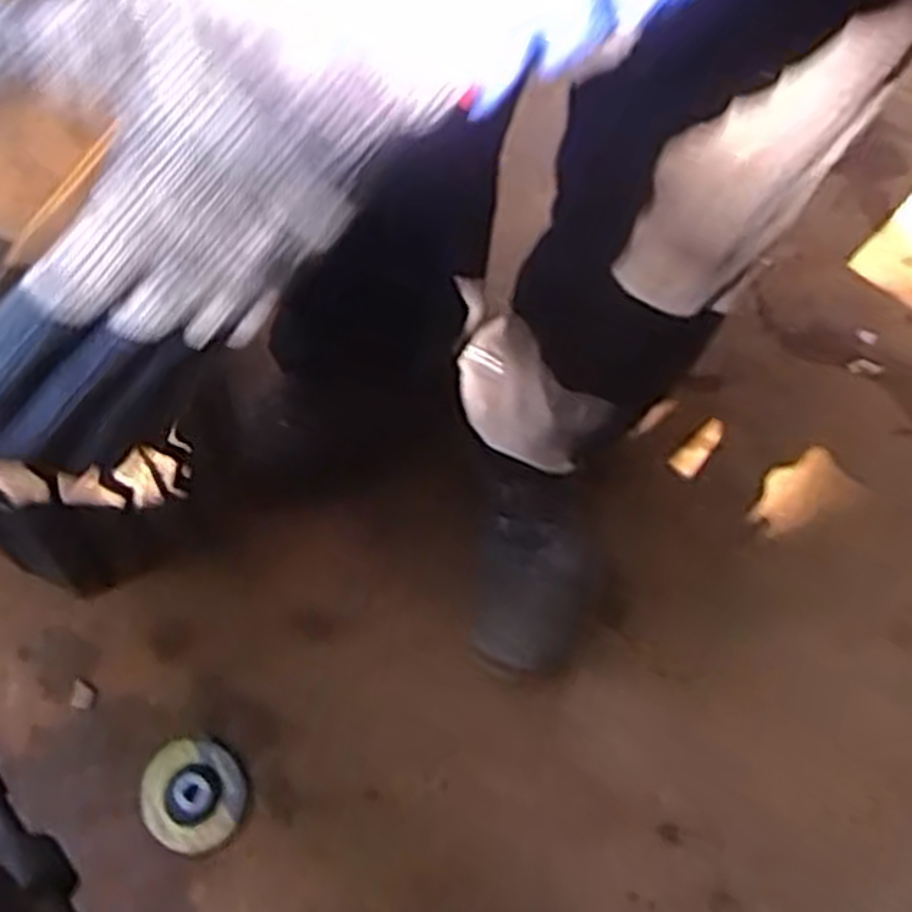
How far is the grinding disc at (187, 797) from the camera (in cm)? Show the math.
Endpoints: (194, 737), (194, 857)
Physical span ≈ 10.2 cm
Span in the image = 857 - 737 = 120 px
Focal length ≈ 1030 px
Depth = focal length × physical span / span in the image = 1030 × 10.2 / 120 = 87.5 cm
